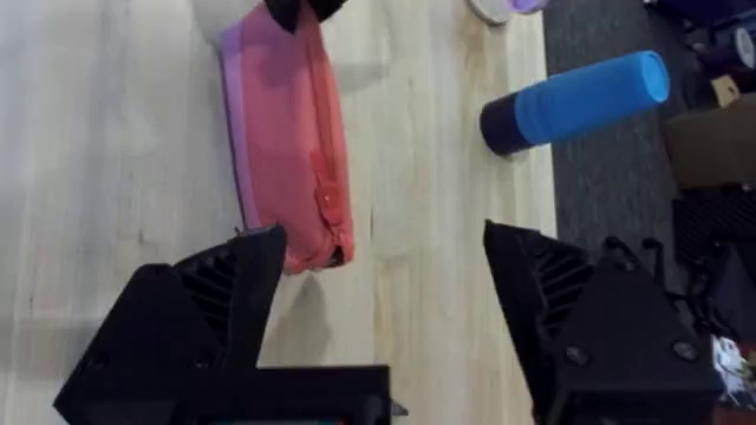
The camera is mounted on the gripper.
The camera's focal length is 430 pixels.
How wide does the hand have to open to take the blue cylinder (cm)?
It measures about 6.9cm.
